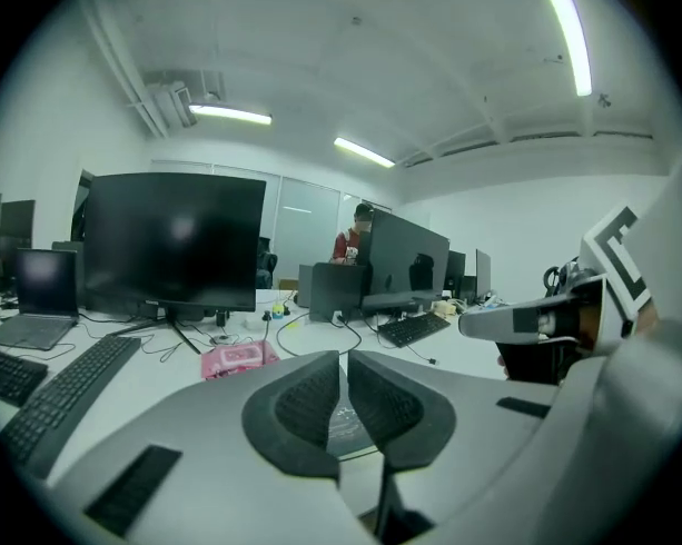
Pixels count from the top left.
Seen from the camera, the spot at (389, 144) lies at a depth of 3.4 meters.
The segment joining the spot at (313, 189) and the spot at (443, 172) has a length of 3.2 meters.
The depth of the spot at (313, 189) is 3.3 meters.
The distance from the camera to the spot at (442, 275) is 0.9 meters.
